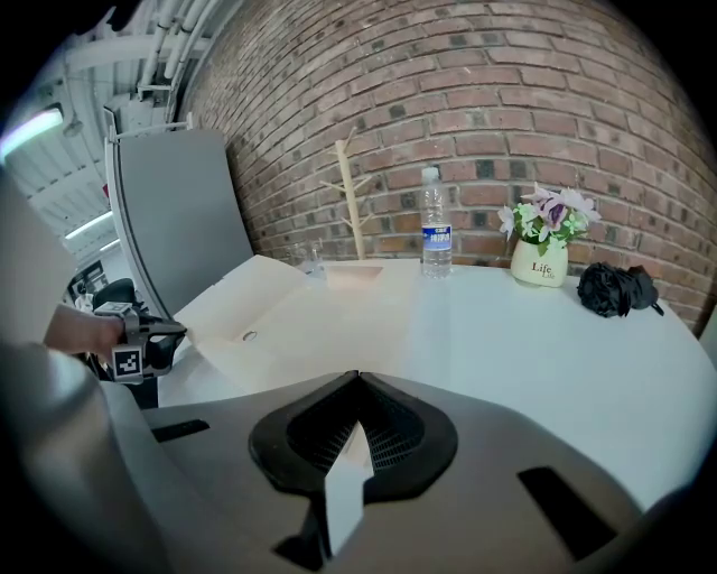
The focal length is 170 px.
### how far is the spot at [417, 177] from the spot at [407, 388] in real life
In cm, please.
45.1 centimetres

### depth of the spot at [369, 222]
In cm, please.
49.2 centimetres

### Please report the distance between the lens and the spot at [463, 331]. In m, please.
0.213 metres

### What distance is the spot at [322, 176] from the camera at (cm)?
49.0 centimetres

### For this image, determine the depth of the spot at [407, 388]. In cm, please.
8.6 centimetres

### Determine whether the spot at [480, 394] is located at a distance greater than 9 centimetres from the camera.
yes

